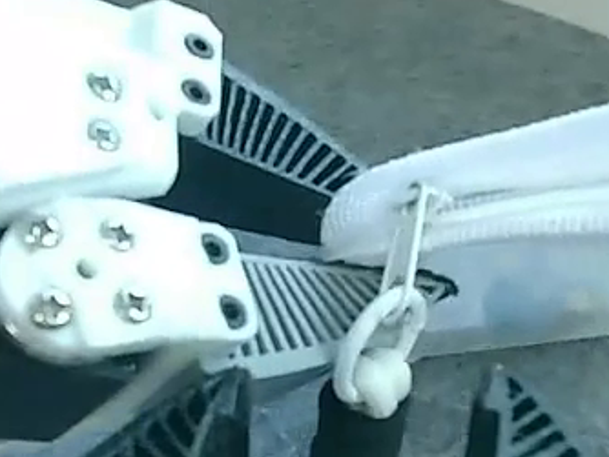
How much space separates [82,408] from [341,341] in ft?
0.17

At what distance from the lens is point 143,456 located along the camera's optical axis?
4.18 inches

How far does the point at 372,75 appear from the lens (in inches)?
18.44

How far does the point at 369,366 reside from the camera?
166mm

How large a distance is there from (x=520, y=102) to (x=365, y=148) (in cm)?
9.8

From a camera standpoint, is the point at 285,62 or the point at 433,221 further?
the point at 285,62

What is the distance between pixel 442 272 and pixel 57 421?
0.301ft

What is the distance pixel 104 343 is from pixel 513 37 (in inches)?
17.00

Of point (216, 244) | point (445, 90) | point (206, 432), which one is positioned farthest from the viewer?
point (445, 90)

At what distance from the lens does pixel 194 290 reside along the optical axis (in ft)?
0.46

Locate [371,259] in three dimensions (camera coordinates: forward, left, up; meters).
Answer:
(0.186, -0.015, -0.007)

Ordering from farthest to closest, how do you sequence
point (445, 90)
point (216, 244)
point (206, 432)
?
1. point (445, 90)
2. point (216, 244)
3. point (206, 432)

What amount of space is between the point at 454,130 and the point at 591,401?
0.551 ft

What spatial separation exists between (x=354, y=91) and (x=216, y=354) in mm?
330

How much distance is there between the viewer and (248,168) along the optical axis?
185mm

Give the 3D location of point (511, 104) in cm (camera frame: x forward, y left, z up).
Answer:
(45.0, -11.3, 6.8)

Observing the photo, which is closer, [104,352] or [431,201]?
[104,352]

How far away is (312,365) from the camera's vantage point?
16.3cm

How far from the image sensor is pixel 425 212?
0.577 ft

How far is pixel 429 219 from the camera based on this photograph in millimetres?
177

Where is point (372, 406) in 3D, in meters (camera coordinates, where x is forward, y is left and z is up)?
(0.164, -0.014, -0.036)

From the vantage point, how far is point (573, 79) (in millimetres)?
470
